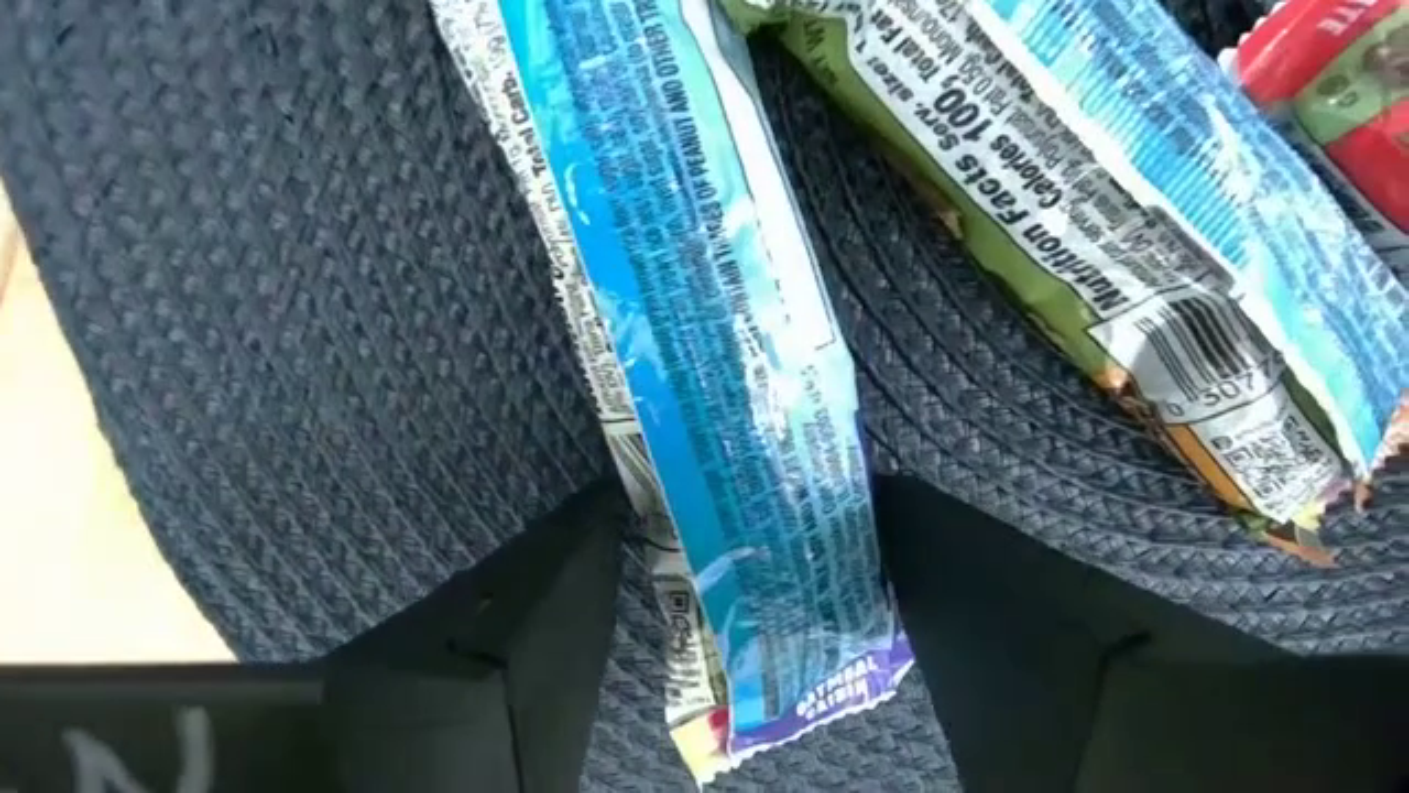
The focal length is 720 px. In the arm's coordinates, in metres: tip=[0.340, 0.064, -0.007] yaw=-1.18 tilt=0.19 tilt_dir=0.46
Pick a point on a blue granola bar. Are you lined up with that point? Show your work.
Blue granola bar: at (705, 419)
Going straight down, the gripper lands at: (768, 511)
Gap right in the image ≈ -0.009 m
Gap up in the image ≈ 0.019 m
Image right, in the arm's axes = (cos(yaw), sin(yaw)) = (cos(-1.18), sin(-1.18)) = (0.381, -0.925)
Image up, in the arm's axes = (-sin(yaw), cos(yaw)) = (0.925, 0.381)
Move = gap right * image right + gap up * image up = -0.009 * (0.381, -0.925) + 0.019 * (0.925, 0.381) = (0.014, 0.016) m
Target = tip + move = (0.340, 0.064) + (0.014, 0.016) = (0.354, 0.080) m
Distance to move = sqrt(0.014^2 + 0.016^2) = 0.021 m
Lined up (within 0.02 m)? 0.021 >= 0.02, so no
